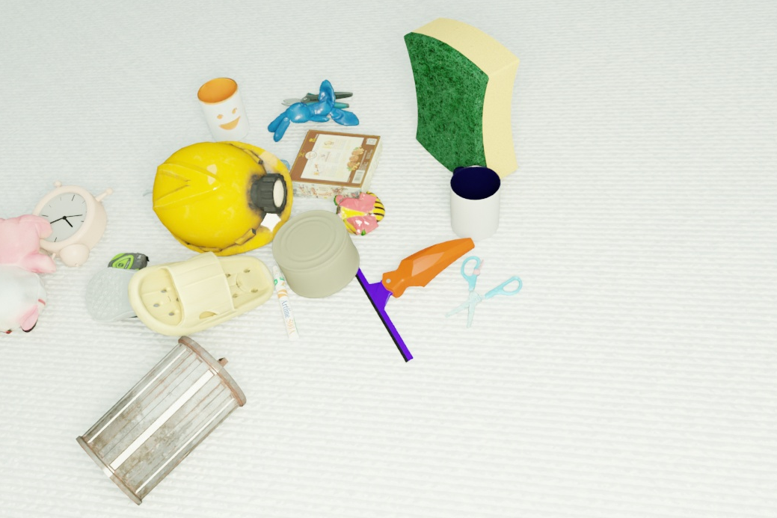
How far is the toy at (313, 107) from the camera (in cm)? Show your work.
Edges: (269, 131), (355, 114)
Physical span across the line of sight ≈ 17.4 cm
Span in the image = sqrt((355 - 269)^2 + (131 - 114)^2) = 88 px
Focal length ≈ 690 px
Distance = focal length * physical span / span in the image = 690 * 17.4 / 88 = 136.4 cm
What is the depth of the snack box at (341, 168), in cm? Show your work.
Edges: (292, 165), (377, 165)
Physical span across the line of sight ≈ 15.7 cm
Span in the image = 377 - 292 = 85 px
Distance = focal length * physical span / span in the image = 690 * 15.7 / 85 = 127.4 cm
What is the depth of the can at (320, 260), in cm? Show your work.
Edges: (295, 215), (336, 293)
Physical span across the line of sight ≈ 14.1 cm
Span in the image = sqrt((336 - 295)^2 + (293 - 215)^2) = 88 px
Distance = focal length * physical span / span in the image = 690 * 14.1 / 88 = 110.6 cm
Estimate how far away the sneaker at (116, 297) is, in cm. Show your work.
Edges: (91, 317), (140, 271)
Physical span across the line of sight ≈ 10.9 cm
Span in the image = sqrt((140 - 91)^2 + (317 - 271)^2) = 67 px
Distance = focal length * physical span / span in the image = 690 * 10.9 / 67 = 112.3 cm
